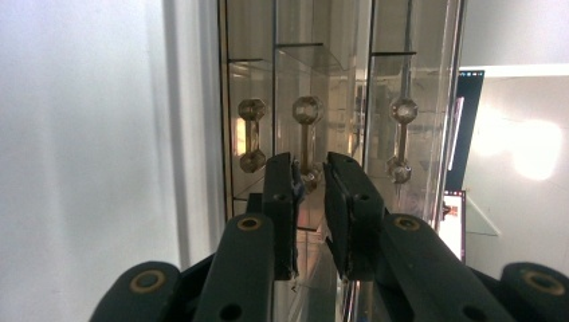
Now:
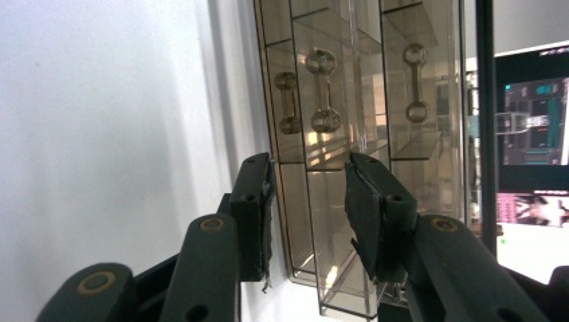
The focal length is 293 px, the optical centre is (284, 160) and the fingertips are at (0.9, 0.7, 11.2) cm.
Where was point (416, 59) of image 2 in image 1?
[406, 116]
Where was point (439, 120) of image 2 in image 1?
[418, 179]
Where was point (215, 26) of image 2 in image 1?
[170, 33]
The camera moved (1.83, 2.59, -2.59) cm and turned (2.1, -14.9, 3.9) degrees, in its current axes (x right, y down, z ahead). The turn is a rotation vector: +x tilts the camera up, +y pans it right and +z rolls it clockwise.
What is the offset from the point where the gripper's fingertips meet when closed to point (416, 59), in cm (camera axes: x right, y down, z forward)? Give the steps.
Match in image 1: (406, 116)
Lens distortion: small
With the camera's turn undone = (406, 116) rotated by (-2.1, 14.9, -3.9) degrees = (504, 108)
Disparity in x = 504 - 416 = 88 px
Pixels from centre = 504 - 284 = 220 px
Depth = (focal length * move right - pixels from centre * move ahead) / disparity = (293 * 1.83 - 220 * (-2.59)) / 88 = (536.19 - (-569.8)) / 88 = 1105.99 / 88 = 12.6 cm
Right of the camera = (x - centre x) * depth / focal length = (416 - 284) * 12.6 / 293 = 5.7 cm
Down from the camera = (y - centre y) * depth / focal length = (59 - 160) * 12.6 / 293 = -4.3 cm
From the fingertips = (right, down, depth) - fingertips = (5.7, -4.3, 12.6) - (0.9, 0.7, 11.2) = (4.8, -5.0, 1.4) cm
Between the fingers? no
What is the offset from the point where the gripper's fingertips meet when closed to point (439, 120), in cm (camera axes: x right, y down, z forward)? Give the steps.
Match in image 1: (418, 179)
Lens distortion: small
With the camera's turn undone = (418, 179) rotated by (-2.1, 14.9, -3.9) degrees = (528, 180)
Disparity in x = 528 - 439 = 89 px
Pixels from centre = 528 - 284 = 244 px
Depth = (focal length * move right - pixels from centre * move ahead) / disparity = (293 * 1.83 - 244 * (-2.59)) / 89 = (536.19 - (-631.96)) / 89 = 1168.15 / 89 = 13.1 cm
Right of the camera = (x - centre x) * depth / focal length = (439 - 284) * 13.1 / 293 = 6.9 cm
Down from the camera = (y - centre y) * depth / focal length = (120 - 160) * 13.1 / 293 = -1.8 cm
From the fingertips = (right, down, depth) - fingertips = (6.9, -1.8, 13.1) - (0.9, 0.7, 11.2) = (6.0, -2.5, 1.9) cm
Between the fingers? no
